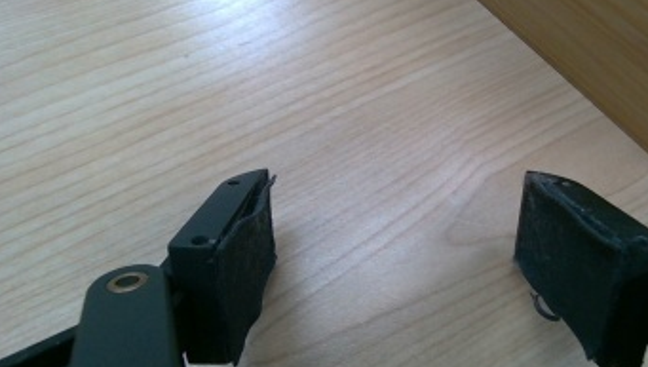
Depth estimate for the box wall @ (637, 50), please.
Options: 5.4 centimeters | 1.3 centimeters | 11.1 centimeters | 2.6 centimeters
11.1 centimeters

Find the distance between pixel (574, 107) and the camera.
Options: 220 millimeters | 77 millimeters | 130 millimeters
130 millimeters

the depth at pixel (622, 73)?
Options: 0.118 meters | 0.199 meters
0.118 meters

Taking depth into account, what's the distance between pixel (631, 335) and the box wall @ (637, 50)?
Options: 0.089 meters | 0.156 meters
0.089 meters

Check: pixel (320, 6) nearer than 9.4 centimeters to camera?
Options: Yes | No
No

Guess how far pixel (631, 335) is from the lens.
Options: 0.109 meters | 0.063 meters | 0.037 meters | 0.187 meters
0.063 meters

